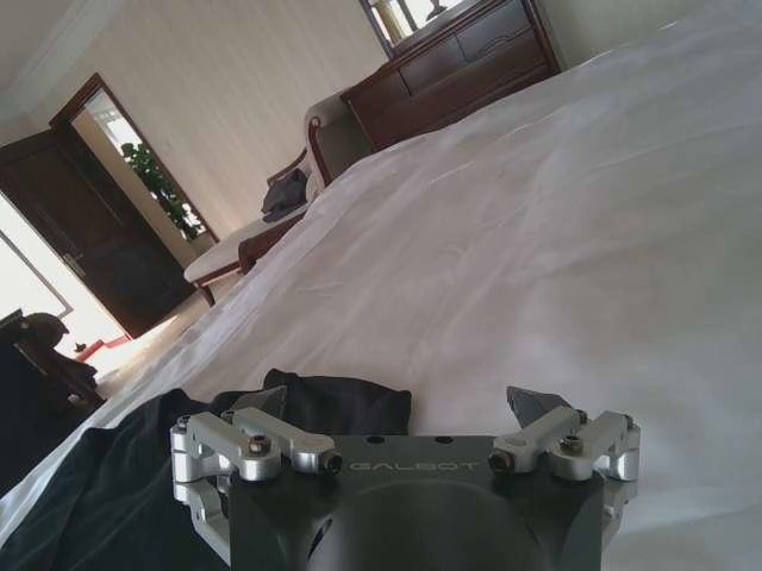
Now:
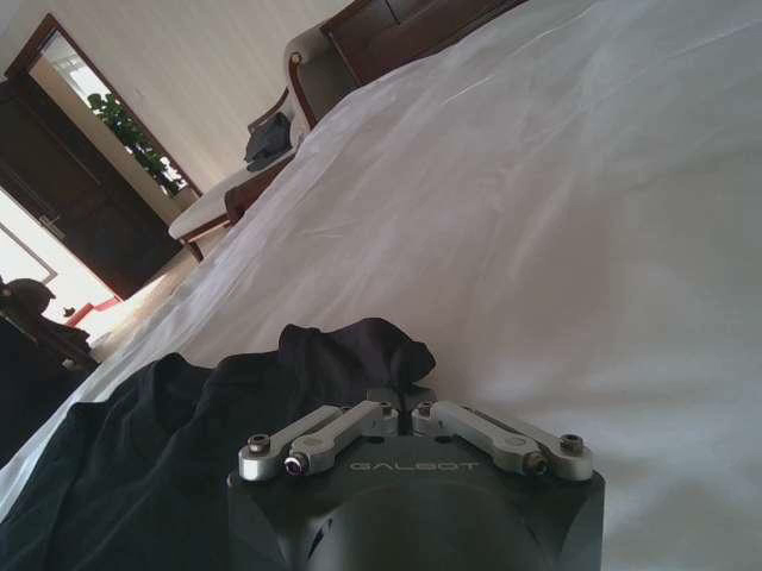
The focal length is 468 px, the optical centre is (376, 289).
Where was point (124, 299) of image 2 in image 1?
[134, 337]
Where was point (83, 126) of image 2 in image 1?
[114, 173]
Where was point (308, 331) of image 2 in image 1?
[288, 375]
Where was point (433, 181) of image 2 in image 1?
[409, 253]
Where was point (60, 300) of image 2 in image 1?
[73, 335]
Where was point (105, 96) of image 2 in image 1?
[137, 146]
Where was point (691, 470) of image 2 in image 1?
hidden
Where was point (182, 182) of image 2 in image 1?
[201, 228]
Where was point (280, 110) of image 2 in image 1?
[298, 166]
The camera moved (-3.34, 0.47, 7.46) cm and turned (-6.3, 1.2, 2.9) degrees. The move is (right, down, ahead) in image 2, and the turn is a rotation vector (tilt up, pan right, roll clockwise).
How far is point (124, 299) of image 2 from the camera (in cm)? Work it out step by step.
Same point in image 1: (134, 337)
Lens distortion: small
Without the rotation = (134, 337) rotated by (6.3, -1.2, -2.9) degrees = (125, 298)
Shift in x = 125 - 124 = 1 px, too small to triangulate
Depth by eye ≈ 444.8 cm
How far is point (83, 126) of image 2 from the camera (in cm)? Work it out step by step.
Same point in image 1: (114, 173)
Lens distortion: small
Without the rotation = (114, 173) rotated by (6.3, -1.2, -2.9) degrees = (85, 129)
Shift in y = 129 - 126 = 3 px, too small to triangulate
Depth by eye ≈ 443.6 cm
